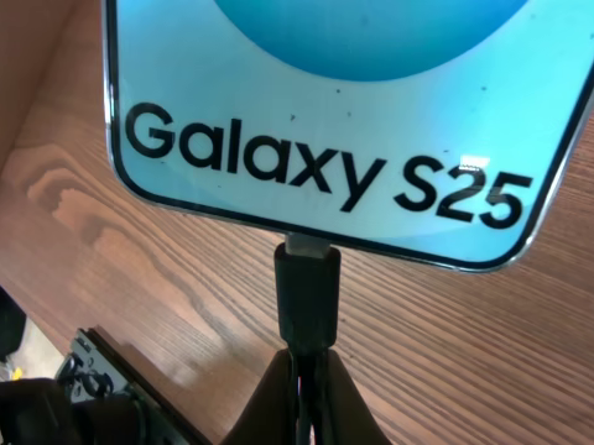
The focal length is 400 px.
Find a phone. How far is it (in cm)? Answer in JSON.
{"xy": [363, 124], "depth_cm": 5.8}
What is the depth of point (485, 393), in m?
0.288
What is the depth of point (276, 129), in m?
0.060
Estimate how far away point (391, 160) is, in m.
0.059
